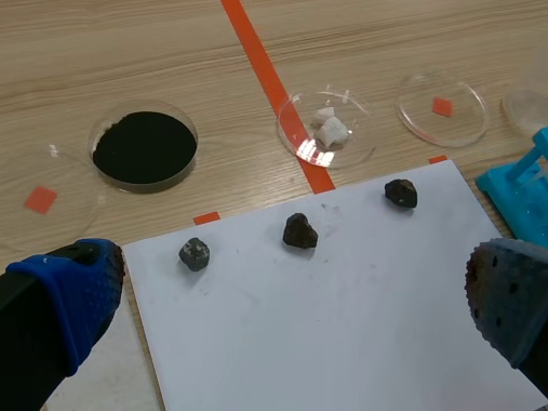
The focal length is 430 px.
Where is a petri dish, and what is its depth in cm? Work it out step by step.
Location: (440, 108)
Endpoints: (396, 98), (488, 120)
Apparent span = sqrt((488 - 396)^2 + (120 - 98)^2) = 95 px
True span ≈ 9.3 cm
Distance = focal length * true span / apparent span = 430 * 9.3 / 95 = 42.1 cm
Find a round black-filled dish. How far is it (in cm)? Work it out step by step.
Location: (144, 146)
Endpoints: (91, 147), (197, 147)
Apparent span = 197 - 91 = 106 px
True span ≈ 8.7 cm
Distance = focal length * true span / apparent span = 430 * 8.7 / 106 = 35.3 cm
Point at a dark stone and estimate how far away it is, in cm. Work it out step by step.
Location: (301, 236)
Endpoints: (300, 213), (300, 247)
Apparent span = 247 - 213 = 34 px
True span ≈ 2.5 cm
Distance = focal length * true span / apparent span = 430 * 2.5 / 34 = 31.6 cm
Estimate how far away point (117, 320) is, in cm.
28.4
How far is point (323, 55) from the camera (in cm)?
43.1
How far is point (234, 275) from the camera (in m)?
0.315
